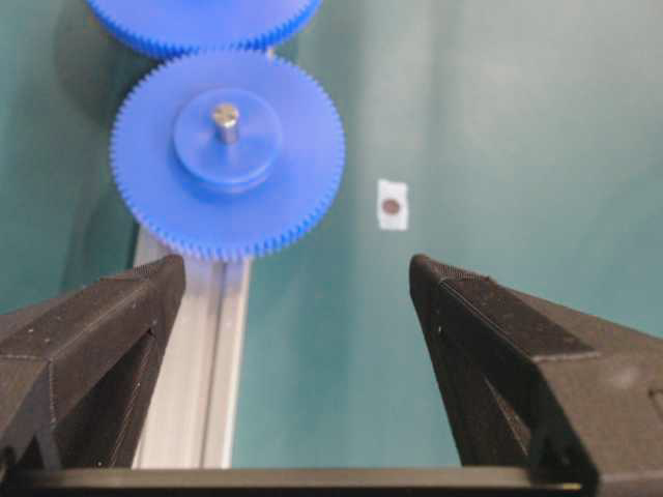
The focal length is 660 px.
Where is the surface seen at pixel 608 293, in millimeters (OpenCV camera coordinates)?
(169, 29, 384)

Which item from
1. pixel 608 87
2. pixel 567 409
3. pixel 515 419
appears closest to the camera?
pixel 567 409

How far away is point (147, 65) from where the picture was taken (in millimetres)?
427

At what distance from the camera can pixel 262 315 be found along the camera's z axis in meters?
0.364

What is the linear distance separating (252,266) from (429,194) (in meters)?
0.117

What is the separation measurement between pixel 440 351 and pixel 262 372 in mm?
220

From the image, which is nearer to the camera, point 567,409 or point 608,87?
point 567,409

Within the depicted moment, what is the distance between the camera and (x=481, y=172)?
411 millimetres

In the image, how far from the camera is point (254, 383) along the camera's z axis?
0.348m

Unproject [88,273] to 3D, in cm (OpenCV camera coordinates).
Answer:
(-12.9, 1.7, 36.7)

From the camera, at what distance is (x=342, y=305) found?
1.212 ft

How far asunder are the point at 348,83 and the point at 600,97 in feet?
0.557

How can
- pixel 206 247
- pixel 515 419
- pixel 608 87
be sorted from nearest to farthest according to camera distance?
pixel 515 419 → pixel 206 247 → pixel 608 87

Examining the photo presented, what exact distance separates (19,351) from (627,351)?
0.301 feet

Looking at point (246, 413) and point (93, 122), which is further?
point (93, 122)

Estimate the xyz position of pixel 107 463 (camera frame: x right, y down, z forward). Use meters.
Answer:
(-0.040, 0.041, 0.124)

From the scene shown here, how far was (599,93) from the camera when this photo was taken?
442 millimetres

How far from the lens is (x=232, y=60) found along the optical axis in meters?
0.361

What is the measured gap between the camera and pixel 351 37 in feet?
1.458

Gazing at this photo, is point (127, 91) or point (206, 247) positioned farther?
point (127, 91)

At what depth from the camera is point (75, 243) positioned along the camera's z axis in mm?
374

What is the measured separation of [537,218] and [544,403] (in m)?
0.329

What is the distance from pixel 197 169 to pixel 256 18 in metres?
0.106
